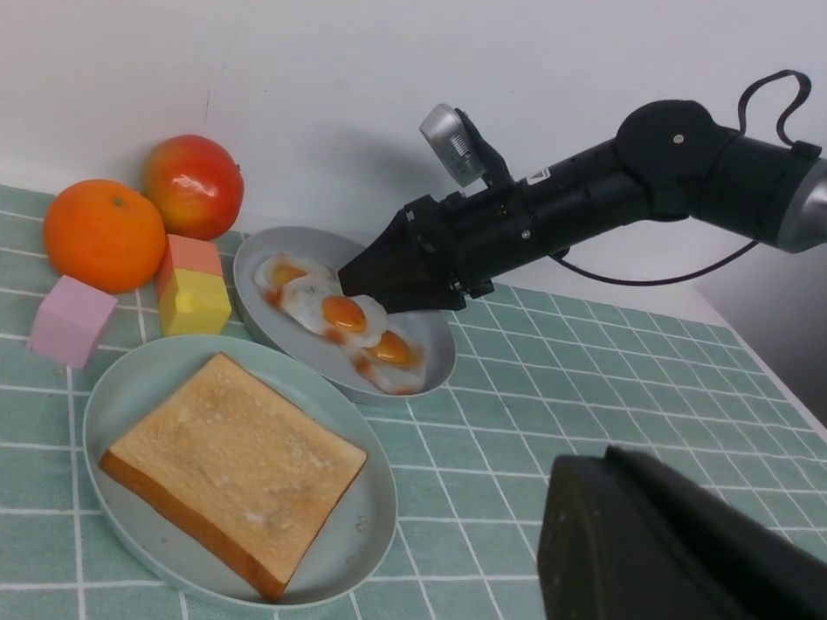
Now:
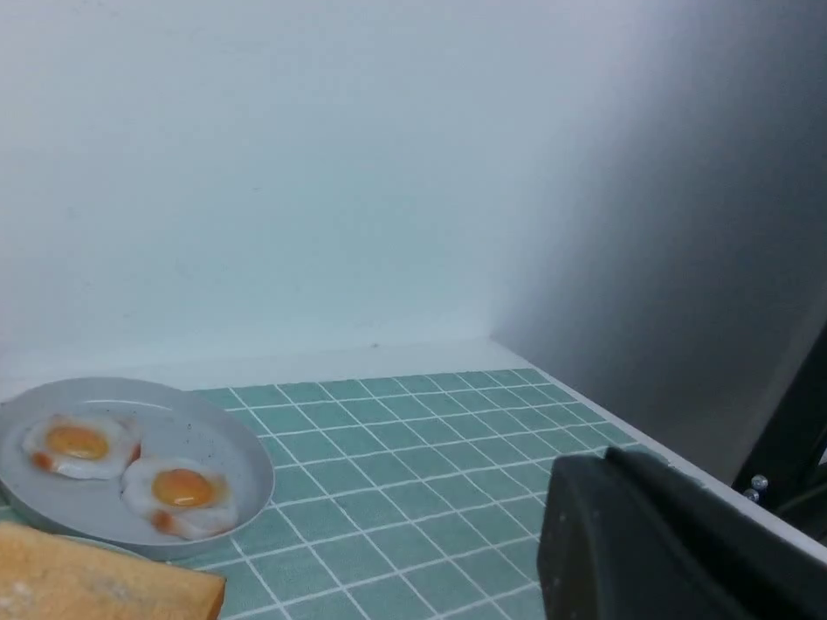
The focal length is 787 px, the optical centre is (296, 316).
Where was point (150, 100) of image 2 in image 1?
out of view
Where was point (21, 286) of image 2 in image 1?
[284, 138]
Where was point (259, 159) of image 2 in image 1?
[527, 64]
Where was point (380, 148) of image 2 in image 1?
[651, 76]
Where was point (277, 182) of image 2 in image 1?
[537, 90]
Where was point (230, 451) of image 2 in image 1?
[422, 328]
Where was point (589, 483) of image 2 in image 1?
on the gripper
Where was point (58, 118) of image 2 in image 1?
out of view
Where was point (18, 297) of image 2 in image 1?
[279, 146]
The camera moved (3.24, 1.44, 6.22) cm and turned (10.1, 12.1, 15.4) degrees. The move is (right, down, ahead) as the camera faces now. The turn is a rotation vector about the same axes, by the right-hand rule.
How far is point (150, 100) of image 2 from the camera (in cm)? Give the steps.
In image 1: out of view, so can't triangulate
Estimated depth ≈ 56.1 cm
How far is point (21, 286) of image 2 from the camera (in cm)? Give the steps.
In image 1: (284, 138)
Lens distortion: small
With the camera's turn undone = (284, 138) rotated by (-10.1, -12.1, -15.4) degrees = (89, 307)
Shift in x = 89 − 21 = 68 px
Pixels from centre = 89 − 296 = -207 px
Depth = (focal length × move right − pixels from centre × move ahead) / shift = (787 × 3.24 − (-207) × 6.22) / 68 = (2549.88 − (-1287.54)) / 68 = 3837.42 / 68 = 56.4 cm
